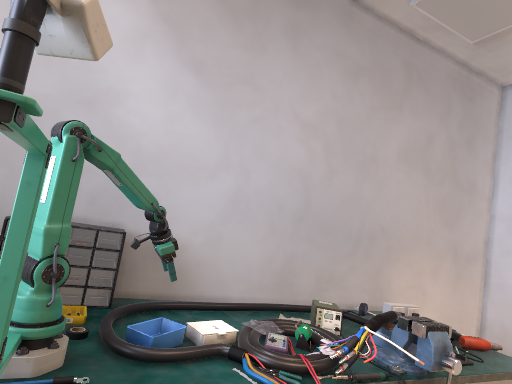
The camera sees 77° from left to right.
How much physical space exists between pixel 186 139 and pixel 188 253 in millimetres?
559

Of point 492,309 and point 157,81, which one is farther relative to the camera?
point 492,309

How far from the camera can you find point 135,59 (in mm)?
1481

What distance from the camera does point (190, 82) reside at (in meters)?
1.590

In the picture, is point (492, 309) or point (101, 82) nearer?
point (101, 82)

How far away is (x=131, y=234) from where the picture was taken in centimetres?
145.8

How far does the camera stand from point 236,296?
5.478 ft

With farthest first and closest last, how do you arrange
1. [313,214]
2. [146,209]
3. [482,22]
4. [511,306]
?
[511,306], [482,22], [313,214], [146,209]

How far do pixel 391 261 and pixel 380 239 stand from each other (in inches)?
7.14

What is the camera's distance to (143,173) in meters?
1.486

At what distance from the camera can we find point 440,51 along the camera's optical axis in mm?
2414

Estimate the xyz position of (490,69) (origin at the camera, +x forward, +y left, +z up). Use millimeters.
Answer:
(2539, -1859, 971)

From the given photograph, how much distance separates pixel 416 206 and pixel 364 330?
4.737 ft

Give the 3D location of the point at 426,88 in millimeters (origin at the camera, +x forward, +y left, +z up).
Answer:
(2338, -1245, 756)

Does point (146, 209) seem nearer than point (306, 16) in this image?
Yes

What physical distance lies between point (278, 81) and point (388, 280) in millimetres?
1467

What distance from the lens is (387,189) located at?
2149 mm

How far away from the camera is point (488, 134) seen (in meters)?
2.654

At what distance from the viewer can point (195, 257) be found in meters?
1.581

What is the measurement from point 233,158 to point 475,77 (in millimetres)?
2236

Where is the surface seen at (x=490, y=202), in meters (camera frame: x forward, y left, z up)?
(2.646, -1.937, -0.087)

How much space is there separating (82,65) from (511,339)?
127.55 inches

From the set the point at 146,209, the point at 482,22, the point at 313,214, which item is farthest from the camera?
the point at 482,22
